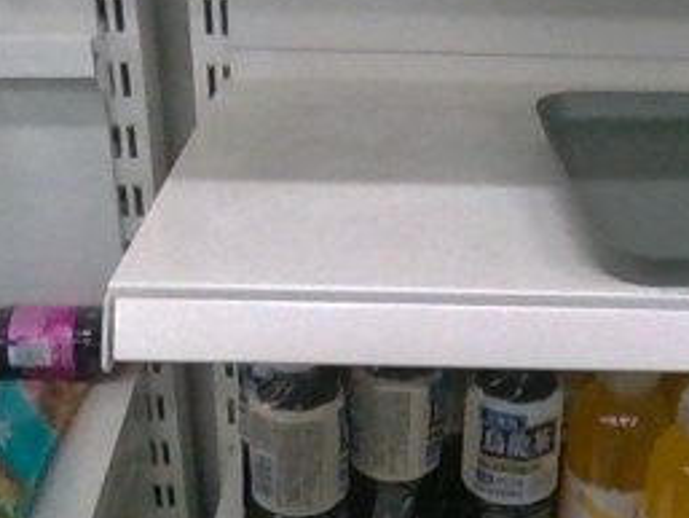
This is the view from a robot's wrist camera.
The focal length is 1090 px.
Question: The surface at (x=419, y=436) or the shelf at (x=355, y=213): which one is nearer the camera?
Answer: shelf at (x=355, y=213)

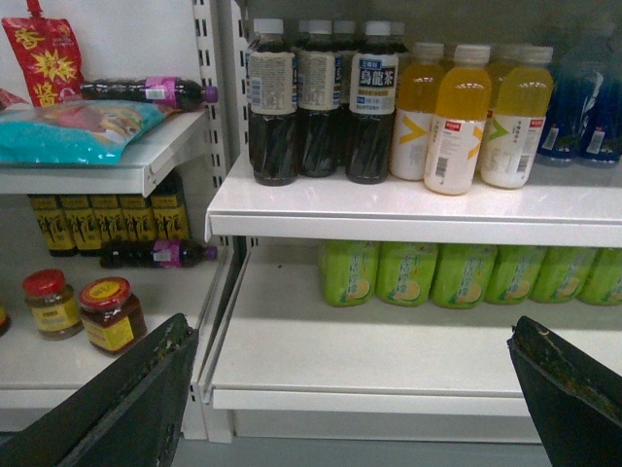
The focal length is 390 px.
Question: The red packet at (x=44, y=58) or the blue snack bag at (x=73, y=131): which one is nearer the camera?
Answer: blue snack bag

